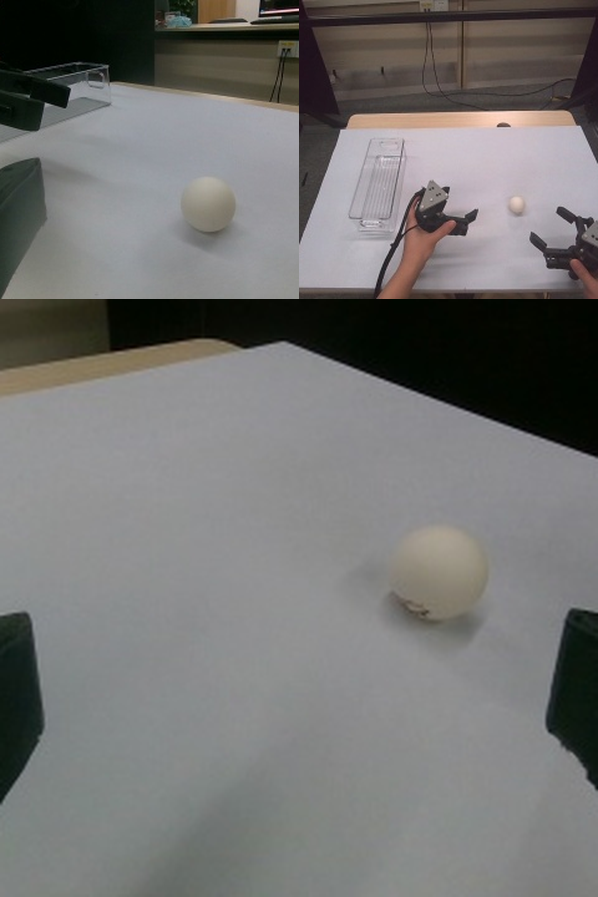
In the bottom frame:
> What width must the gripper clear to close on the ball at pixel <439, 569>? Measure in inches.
Roughly 1.5 in
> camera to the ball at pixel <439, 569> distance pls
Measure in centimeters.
Roughly 21.2 cm
